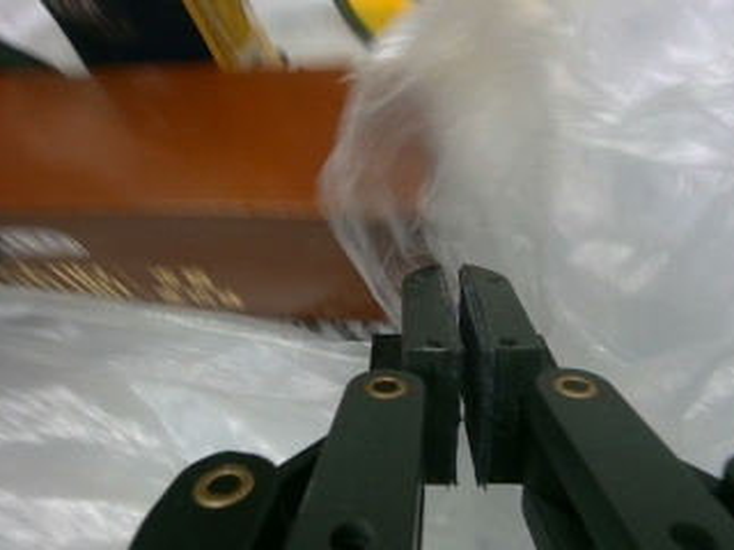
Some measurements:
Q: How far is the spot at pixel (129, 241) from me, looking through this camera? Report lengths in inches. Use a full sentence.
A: From the viewpoint of this photo, the spot at pixel (129, 241) is 4.9 inches away.
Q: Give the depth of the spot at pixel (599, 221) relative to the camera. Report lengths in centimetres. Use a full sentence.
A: From the lens, the spot at pixel (599, 221) is about 15.5 centimetres away.
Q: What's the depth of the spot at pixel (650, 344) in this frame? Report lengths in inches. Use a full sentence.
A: The estimated depth of the spot at pixel (650, 344) from the camera is 4.9 inches.
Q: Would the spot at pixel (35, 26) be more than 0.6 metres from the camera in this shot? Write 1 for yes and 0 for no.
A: 0
